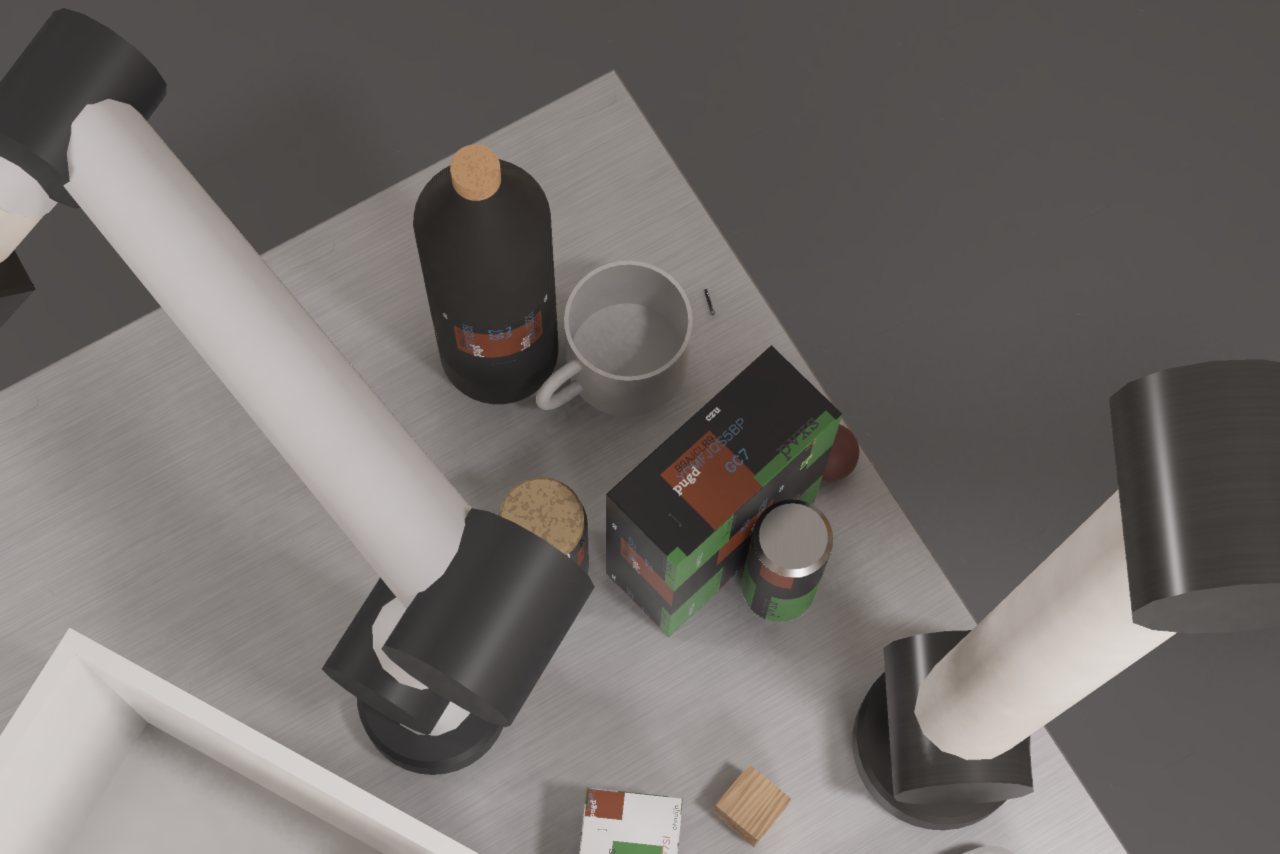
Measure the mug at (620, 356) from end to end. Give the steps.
Actual span ≈ 11.2 cm
Edges: (602, 411), (651, 265)
Apparent span = √((651 - 602)² + (411 - 265)²) = 154 px
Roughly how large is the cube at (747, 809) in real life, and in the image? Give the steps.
Actual span ≈ 4.0 cm
Edges: (732, 828), (770, 782)
Apparent span = √((770 - 732)² + (828 - 782)²) = 60 px
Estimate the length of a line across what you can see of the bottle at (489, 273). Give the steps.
Actual span ≈ 8.4 cm
Edges: (424, 278), (553, 270)
Apparent span = √((553 - 424)² + (278 - 270)²) = 129 px
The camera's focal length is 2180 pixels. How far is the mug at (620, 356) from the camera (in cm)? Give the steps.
Depth = focal length × actual span / apparent span = 2180 × 11.2 / 154 = 158.5 cm
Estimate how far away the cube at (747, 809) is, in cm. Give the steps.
Depth = focal length × actual span / apparent span = 2180 × 4.0 / 60 = 145.3 cm
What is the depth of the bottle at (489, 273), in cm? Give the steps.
Depth = focal length × actual span / apparent span = 2180 × 8.4 / 129 = 142.0 cm
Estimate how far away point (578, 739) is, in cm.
151.5
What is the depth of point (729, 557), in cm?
147.6
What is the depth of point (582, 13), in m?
2.620
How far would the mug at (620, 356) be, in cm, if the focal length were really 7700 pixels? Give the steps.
Depth = focal length × actual span / apparent span = 7700 × 11.2 / 154 = 560.0 cm
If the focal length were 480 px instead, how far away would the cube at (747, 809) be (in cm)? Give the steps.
Depth = focal length × actual span / apparent span = 480 × 4.0 / 60 = 32.0 cm
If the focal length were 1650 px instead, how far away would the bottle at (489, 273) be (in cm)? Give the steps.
Depth = focal length × actual span / apparent span = 1650 × 8.4 / 129 = 107.4 cm
